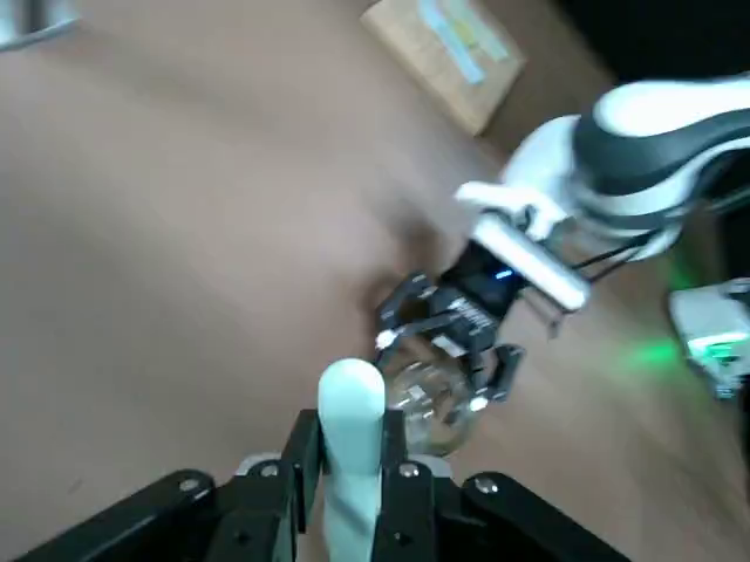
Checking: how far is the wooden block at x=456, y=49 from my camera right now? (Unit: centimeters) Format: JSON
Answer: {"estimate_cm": 71.5}
